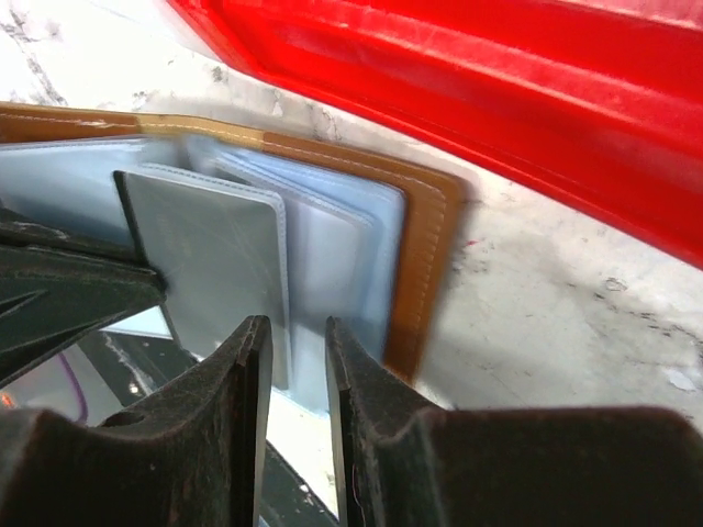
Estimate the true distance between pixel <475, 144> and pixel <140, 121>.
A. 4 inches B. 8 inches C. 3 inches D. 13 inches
A
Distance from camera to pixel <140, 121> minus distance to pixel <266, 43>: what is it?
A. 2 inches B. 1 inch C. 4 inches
A
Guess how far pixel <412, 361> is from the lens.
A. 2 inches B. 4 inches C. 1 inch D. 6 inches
D
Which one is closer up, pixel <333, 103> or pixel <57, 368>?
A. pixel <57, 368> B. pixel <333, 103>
B
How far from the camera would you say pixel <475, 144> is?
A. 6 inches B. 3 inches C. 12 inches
B
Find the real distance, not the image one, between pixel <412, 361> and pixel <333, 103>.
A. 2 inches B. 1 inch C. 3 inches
C
